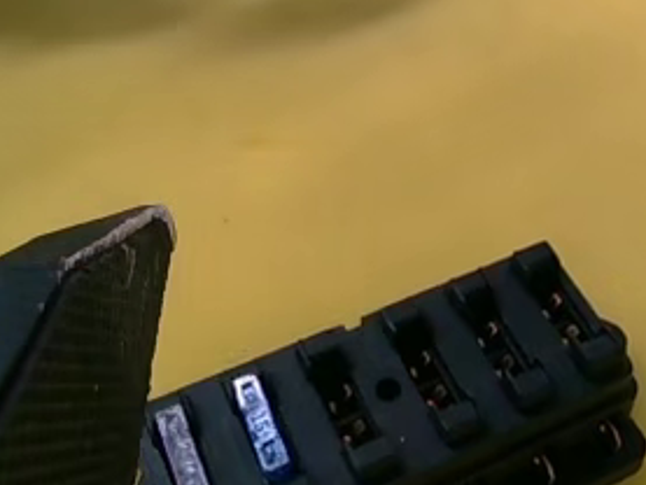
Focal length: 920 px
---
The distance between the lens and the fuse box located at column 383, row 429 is seventeen centimetres.
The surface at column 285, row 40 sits twenty-eight centimetres from the camera.
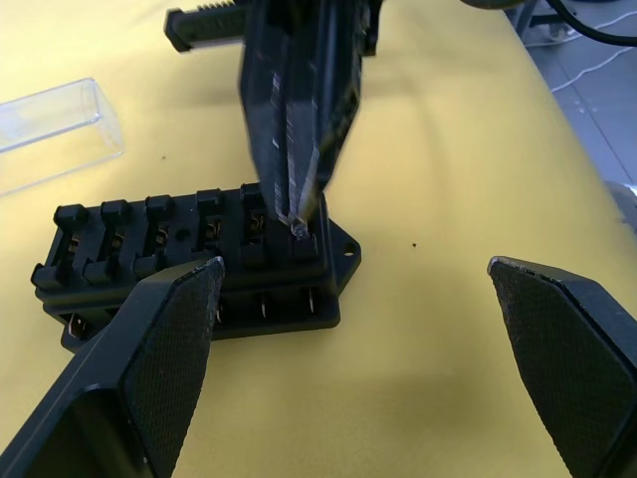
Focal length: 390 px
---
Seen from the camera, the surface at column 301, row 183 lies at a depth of nine centimetres.
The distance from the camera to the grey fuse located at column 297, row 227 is ten centimetres.
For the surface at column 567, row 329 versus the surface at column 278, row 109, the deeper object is the surface at column 278, row 109.
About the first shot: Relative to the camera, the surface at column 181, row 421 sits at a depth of seventeen centimetres.
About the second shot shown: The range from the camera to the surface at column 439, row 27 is twenty-four centimetres.
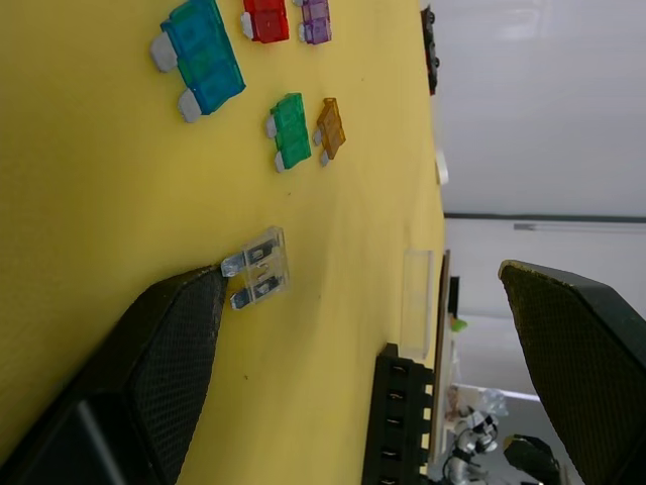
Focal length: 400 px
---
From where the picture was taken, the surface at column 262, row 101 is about eleven centimetres away.
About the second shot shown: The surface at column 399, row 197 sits sixteen centimetres from the camera.
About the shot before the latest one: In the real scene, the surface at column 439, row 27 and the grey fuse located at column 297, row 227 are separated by twenty centimetres, point to point.
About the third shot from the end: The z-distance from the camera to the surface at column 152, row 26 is twenty-nine centimetres.
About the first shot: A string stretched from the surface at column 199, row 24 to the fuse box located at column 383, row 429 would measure seventeen centimetres.
